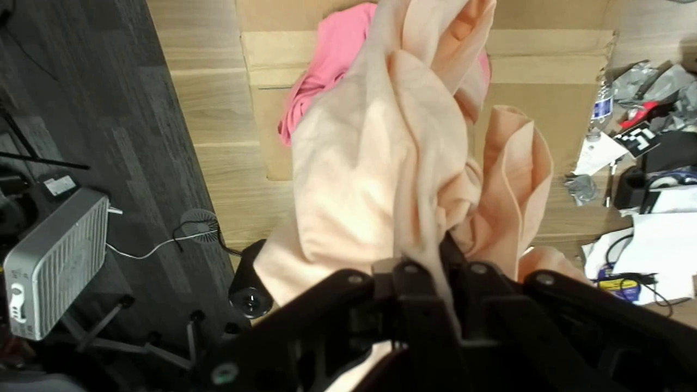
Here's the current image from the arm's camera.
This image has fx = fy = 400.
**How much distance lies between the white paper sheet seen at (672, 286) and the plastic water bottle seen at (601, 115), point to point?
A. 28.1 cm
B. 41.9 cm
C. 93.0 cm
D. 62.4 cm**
D.

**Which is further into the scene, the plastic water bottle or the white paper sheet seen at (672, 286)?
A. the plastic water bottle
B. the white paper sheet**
B.

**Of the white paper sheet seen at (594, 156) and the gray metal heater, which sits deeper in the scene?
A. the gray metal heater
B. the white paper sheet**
A.

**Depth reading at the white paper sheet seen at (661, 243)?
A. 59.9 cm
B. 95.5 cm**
B.

